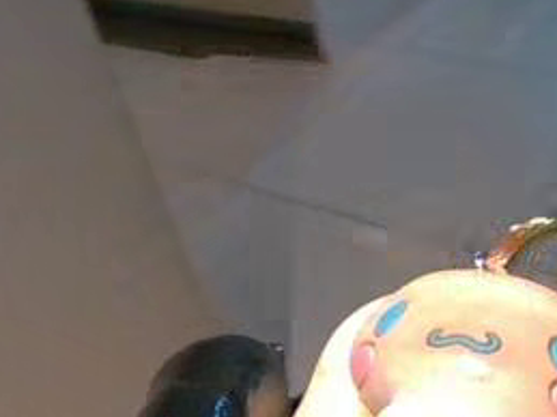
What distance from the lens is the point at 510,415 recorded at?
7.8 centimetres

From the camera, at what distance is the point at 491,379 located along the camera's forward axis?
3.17 inches

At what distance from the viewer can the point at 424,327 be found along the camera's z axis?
0.286 ft

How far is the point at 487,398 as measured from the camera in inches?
3.13

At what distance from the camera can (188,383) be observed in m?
0.08

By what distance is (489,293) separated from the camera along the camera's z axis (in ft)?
0.29
